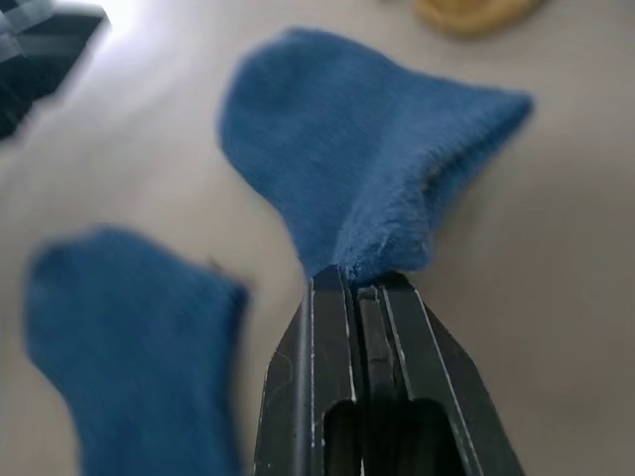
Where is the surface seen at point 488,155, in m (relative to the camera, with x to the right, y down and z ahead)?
(0.049, -0.023, 0.107)

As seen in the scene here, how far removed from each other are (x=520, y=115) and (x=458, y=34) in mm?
71

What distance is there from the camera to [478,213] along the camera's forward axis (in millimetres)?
121

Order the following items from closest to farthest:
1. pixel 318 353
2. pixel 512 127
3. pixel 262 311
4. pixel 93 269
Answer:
pixel 318 353 < pixel 512 127 < pixel 262 311 < pixel 93 269

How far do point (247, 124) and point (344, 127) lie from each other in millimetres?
46

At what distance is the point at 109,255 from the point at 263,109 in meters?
0.108

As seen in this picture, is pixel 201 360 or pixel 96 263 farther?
pixel 96 263

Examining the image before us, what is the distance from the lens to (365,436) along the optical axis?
59 mm

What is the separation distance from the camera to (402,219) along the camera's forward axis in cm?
8.5

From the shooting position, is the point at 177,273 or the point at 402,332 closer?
the point at 402,332

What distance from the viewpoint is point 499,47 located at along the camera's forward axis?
0.151 metres

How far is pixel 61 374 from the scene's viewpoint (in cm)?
18.0

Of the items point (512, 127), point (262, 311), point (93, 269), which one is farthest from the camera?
point (93, 269)

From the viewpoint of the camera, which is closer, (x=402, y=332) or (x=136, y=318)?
(x=402, y=332)

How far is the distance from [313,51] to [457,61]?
0.196 feet

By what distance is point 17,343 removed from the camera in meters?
0.217

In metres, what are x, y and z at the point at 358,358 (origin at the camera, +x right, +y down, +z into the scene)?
(0.008, 0.019, 0.063)

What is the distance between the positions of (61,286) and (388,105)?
189 mm

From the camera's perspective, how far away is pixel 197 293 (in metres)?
0.159

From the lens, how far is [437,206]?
10.1cm

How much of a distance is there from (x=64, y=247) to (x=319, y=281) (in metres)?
0.199

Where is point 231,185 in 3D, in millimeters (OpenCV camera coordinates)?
(-38, -25, 188)

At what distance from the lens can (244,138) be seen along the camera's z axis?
167 mm
